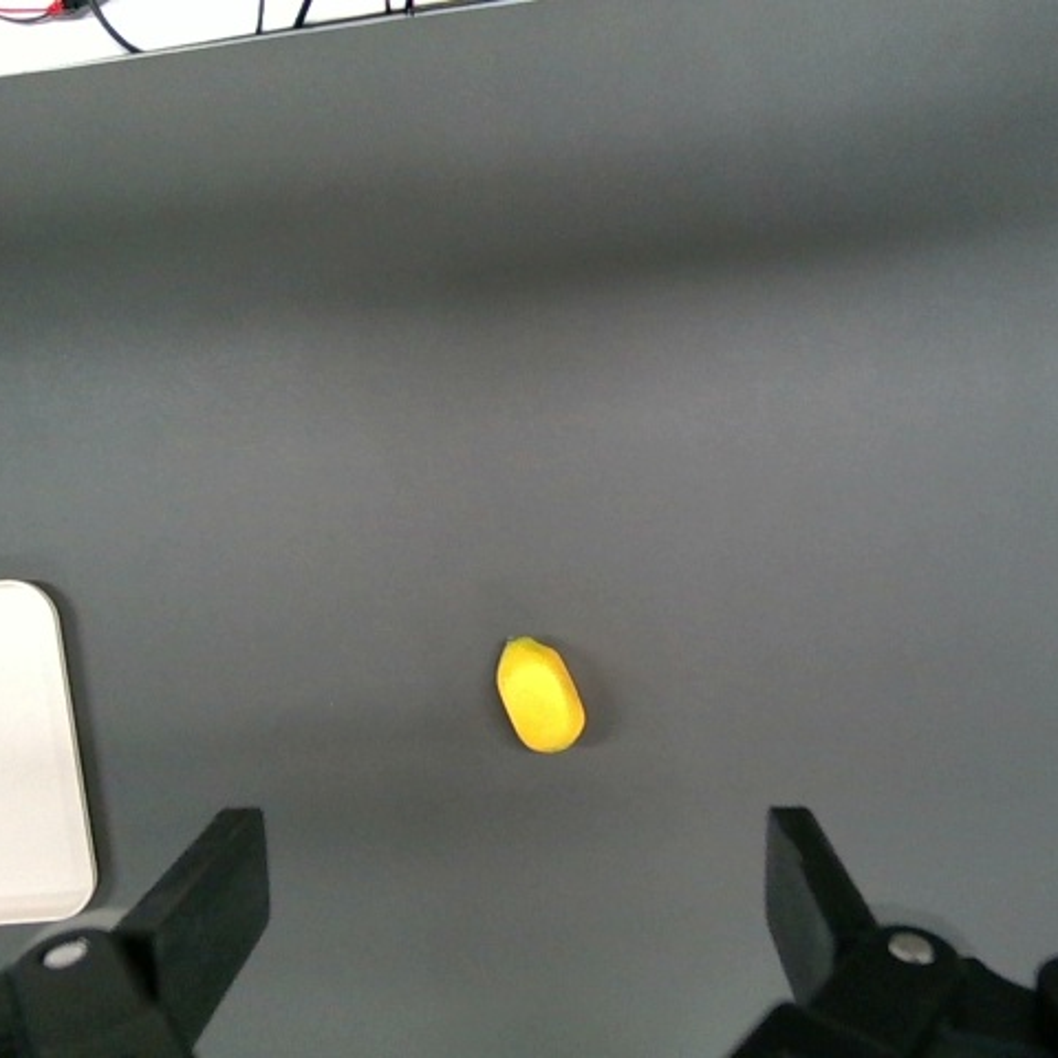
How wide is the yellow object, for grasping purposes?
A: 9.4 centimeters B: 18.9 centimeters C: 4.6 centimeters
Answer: C
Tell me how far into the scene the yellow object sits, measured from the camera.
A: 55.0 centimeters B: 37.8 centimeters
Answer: A
